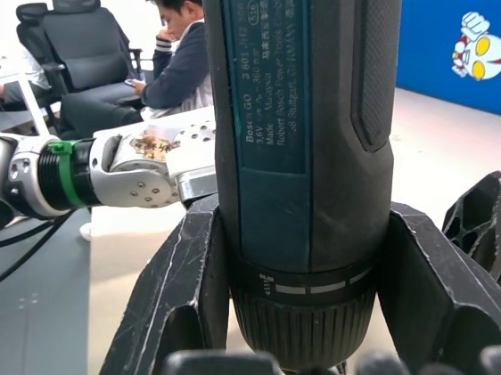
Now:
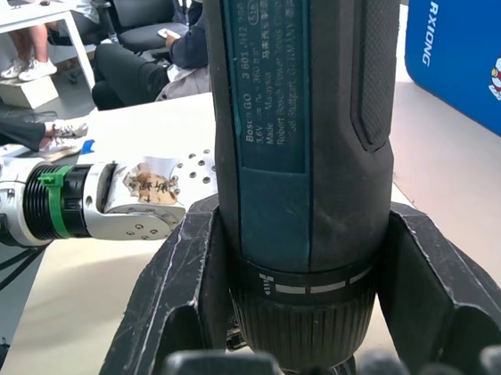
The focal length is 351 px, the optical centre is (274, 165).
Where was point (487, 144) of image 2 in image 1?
[461, 112]
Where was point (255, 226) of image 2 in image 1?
on the gripper
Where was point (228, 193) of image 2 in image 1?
on the gripper
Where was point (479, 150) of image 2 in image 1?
[456, 116]
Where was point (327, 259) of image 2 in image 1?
on the gripper
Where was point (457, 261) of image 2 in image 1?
on the gripper
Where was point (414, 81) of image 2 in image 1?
hidden
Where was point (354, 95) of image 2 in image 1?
on the gripper
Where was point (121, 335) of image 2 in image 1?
on the gripper
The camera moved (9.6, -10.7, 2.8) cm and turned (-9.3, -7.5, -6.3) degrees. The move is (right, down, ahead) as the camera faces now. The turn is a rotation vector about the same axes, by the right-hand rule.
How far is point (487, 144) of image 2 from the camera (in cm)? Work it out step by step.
Same point in image 1: (461, 112)
Lens distortion: small
Corrected for the turn = (461, 112) rotated by (9.3, 7.5, 6.3) degrees = (542, 71)
Shift in y = 71 - 144 = -73 px
Pixels from centre = 71 - 165 = -94 px
Depth = (focal length × move down - pixels from centre × move ahead) / shift = (351 × (-10.7) - (-94) × 2.8) / (-73) = (-3755.7 - (-263.2)) / (-73) = -3492.5 / (-73) = 47.8 cm
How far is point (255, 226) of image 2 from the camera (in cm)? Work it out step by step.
Same point in image 1: it moves with the camera, so can't triangulate
Depth ≈ 6.9 cm
